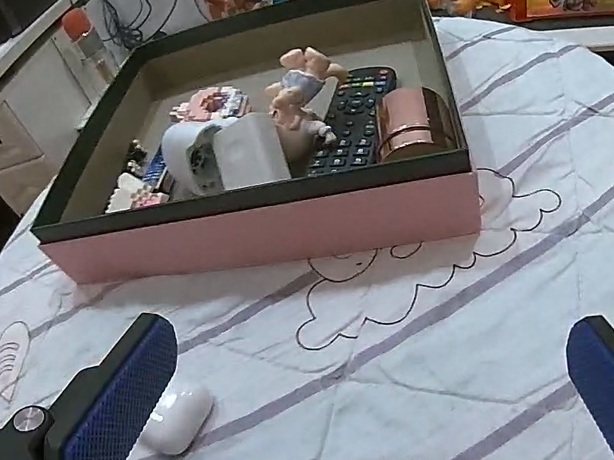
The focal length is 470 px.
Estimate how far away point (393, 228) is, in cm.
24.9
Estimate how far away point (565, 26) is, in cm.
95.7
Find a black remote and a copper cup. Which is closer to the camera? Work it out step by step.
Black remote: at (354, 104), depth ≈ 32.5 cm
Copper cup: at (413, 117), depth ≈ 25.6 cm
Compare the depths: 25.6 < 32.5
Answer: copper cup
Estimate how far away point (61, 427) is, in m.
0.062
